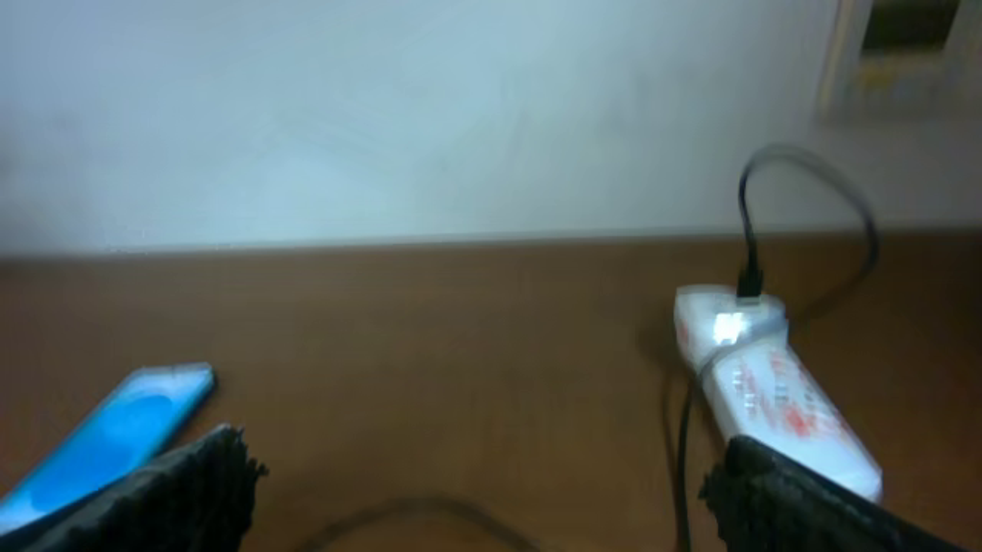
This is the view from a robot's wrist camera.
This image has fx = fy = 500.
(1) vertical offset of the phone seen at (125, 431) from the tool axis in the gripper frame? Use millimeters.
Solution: 175 millimetres down
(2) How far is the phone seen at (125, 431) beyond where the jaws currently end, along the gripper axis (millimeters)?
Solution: 198 millimetres
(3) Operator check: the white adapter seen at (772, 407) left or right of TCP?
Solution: right
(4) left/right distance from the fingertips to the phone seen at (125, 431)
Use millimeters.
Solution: 258 millimetres left
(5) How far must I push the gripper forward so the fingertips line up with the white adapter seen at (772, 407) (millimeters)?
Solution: 177 millimetres
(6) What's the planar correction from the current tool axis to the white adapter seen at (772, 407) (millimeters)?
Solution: 177 millimetres right; 133 millimetres down
